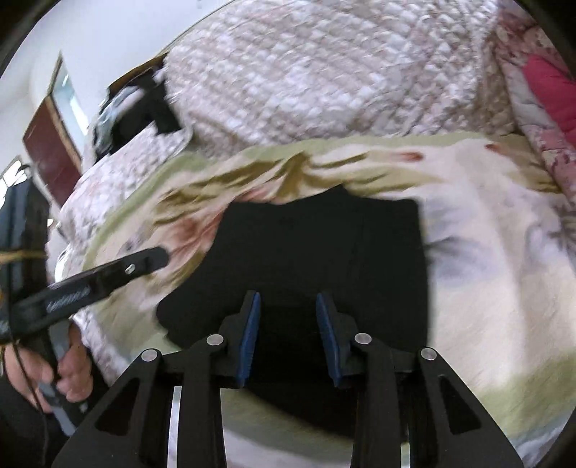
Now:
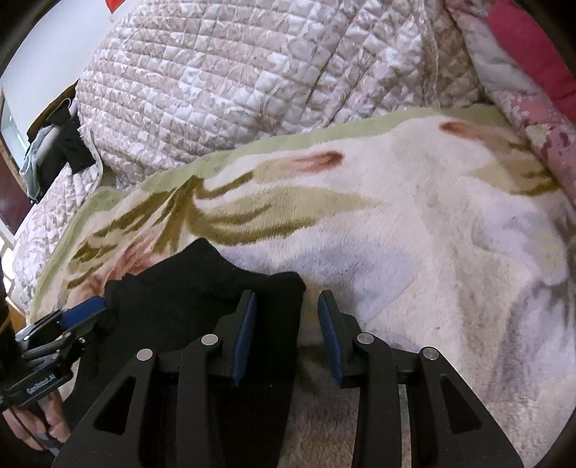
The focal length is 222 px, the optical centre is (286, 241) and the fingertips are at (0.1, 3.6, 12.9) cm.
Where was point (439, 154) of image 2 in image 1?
[485, 162]
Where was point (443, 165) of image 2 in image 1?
[488, 168]
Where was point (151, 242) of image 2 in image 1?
[270, 192]
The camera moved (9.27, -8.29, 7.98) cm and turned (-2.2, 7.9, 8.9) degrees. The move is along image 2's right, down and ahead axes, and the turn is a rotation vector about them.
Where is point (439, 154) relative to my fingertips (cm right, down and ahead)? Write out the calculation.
In image 1: (485, 162)
Lens distortion: too large to triangulate
Depth ≈ 15.3 cm
Right of the camera ≈ 13.7 cm
Down from the camera ≈ -7.8 cm
Offset = (right, down, depth) − fingertips = (13.7, -7.8, 15.3) − (0.1, 3.6, 12.9) = (13.6, -11.4, 2.4) cm
Between the fingers? no
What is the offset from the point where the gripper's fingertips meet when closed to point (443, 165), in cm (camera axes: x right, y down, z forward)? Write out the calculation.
In image 1: (488, 168)
Lens distortion: too large to triangulate
Depth ≈ 14.4 cm
Right of the camera ≈ 13.2 cm
Down from the camera ≈ -6.4 cm
Offset = (right, down, depth) − fingertips = (13.2, -6.4, 14.4) − (0.1, 3.6, 12.9) = (13.1, -10.0, 1.5) cm
Between the fingers? no
